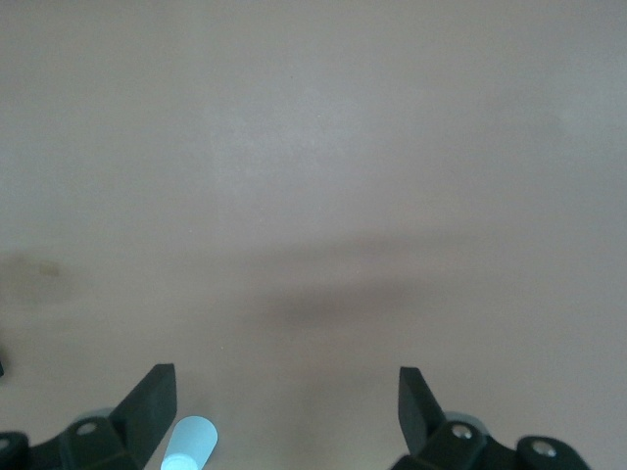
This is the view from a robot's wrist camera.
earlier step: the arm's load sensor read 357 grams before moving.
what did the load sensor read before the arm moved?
357 grams
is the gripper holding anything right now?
no, its fingers are open and there's nothing gripped between them.
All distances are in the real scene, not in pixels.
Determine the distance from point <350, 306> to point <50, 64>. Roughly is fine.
23 inches.
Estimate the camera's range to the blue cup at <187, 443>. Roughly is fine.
23 inches.
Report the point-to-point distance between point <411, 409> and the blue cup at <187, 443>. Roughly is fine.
22 inches.
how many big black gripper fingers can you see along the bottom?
there are two black gripper fingers.
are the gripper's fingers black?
yes, they're black
